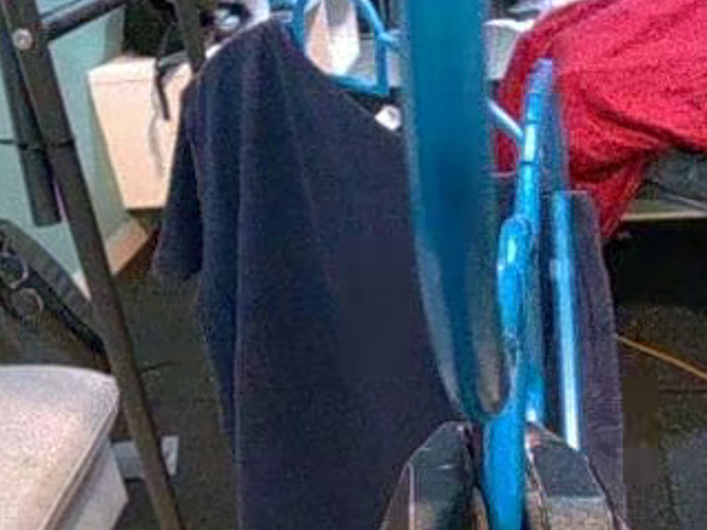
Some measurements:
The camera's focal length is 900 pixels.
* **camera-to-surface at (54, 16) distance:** 575 millimetres
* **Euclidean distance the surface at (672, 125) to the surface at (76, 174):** 1145 millimetres
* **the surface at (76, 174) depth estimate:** 545 millimetres
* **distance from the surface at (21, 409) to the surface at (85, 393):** 73 millimetres
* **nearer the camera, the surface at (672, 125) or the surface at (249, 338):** the surface at (249, 338)
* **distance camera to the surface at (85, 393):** 1087 millimetres
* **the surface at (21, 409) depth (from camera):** 1053 millimetres
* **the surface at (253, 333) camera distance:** 521 millimetres
